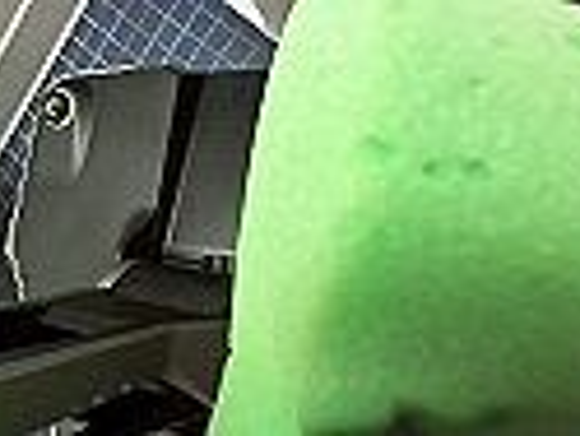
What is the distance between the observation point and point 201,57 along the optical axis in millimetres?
812

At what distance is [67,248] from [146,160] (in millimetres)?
153

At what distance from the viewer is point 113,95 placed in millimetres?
531

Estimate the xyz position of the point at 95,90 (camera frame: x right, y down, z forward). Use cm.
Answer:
(-26.2, -17.2, 54.0)

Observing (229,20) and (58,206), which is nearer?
(58,206)

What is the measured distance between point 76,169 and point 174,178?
14.1 centimetres

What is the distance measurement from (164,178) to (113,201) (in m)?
0.07

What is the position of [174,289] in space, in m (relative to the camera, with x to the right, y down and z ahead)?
(-0.104, 0.065, 0.362)

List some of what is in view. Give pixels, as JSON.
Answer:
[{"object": "sponge", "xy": [461, 220]}]

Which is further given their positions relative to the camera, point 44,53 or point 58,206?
point 44,53

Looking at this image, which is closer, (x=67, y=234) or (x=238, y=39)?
(x=67, y=234)

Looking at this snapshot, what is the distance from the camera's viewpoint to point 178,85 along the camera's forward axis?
51.0 cm

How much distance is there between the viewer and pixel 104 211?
50.2cm

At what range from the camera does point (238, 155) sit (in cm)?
49.9

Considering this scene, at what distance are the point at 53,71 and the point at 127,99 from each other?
567 mm

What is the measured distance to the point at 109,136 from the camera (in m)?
0.52

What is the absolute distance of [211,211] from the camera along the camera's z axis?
490 millimetres

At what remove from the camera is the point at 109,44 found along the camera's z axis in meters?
0.89
